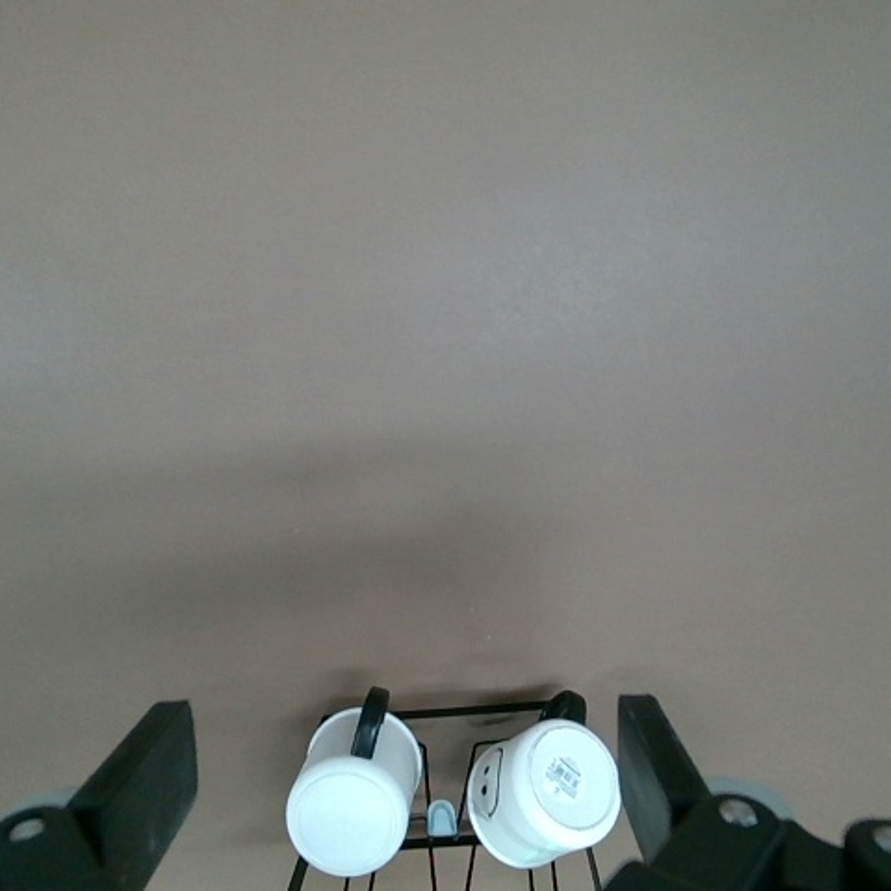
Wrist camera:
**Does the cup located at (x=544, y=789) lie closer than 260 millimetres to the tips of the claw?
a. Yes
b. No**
b. No

